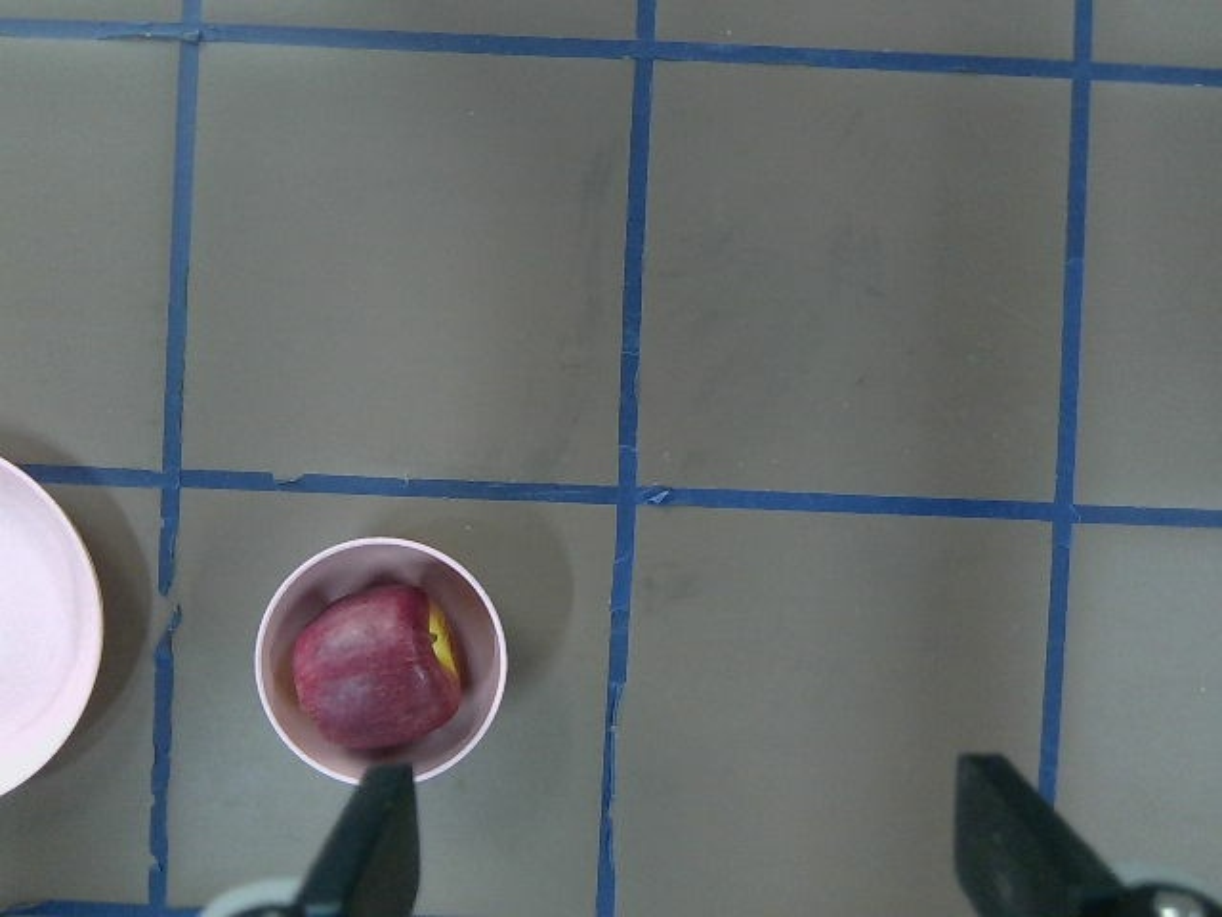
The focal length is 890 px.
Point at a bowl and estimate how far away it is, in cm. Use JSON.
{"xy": [346, 568], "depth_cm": 44.8}
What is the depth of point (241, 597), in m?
0.477
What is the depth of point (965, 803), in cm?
14.2
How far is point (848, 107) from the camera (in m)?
0.470
